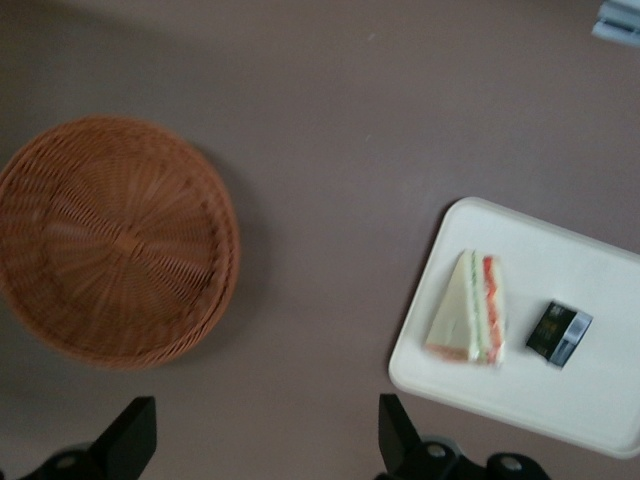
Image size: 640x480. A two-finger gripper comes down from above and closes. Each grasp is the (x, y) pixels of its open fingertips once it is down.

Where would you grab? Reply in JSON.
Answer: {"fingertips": [[539, 363], [577, 304]]}

